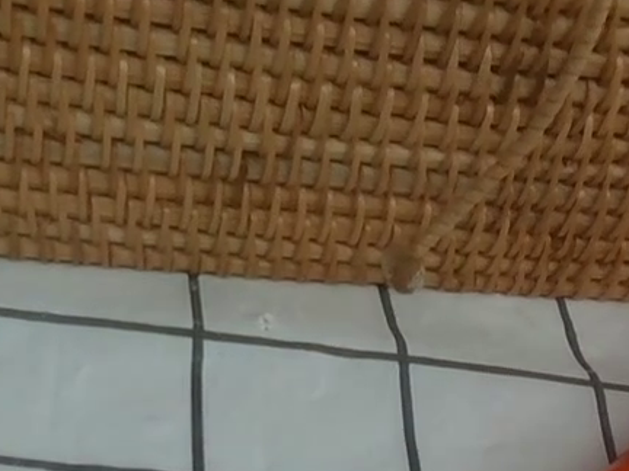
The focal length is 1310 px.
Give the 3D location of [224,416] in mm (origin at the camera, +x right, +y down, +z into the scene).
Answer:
(-18, 37, 269)

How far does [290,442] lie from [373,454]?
1.8 centimetres

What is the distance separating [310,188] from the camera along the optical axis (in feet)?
0.949

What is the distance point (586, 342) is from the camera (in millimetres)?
318

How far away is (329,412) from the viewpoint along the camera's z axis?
0.278 metres

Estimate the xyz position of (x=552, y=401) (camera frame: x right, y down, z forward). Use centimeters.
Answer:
(5.3, 3.8, 29.8)

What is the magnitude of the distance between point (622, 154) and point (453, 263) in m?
0.045

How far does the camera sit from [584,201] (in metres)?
0.307

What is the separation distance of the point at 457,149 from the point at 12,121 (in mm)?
95

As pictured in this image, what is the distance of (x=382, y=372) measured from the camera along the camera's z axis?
0.957ft

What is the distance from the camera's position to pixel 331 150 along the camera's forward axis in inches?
11.19

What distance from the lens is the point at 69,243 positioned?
28.8cm

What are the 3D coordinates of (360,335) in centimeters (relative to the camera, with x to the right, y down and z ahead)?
(1.0, 2.3, 29.9)

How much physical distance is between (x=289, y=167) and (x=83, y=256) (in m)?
0.050

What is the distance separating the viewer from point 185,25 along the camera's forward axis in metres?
0.261

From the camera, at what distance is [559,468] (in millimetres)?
282
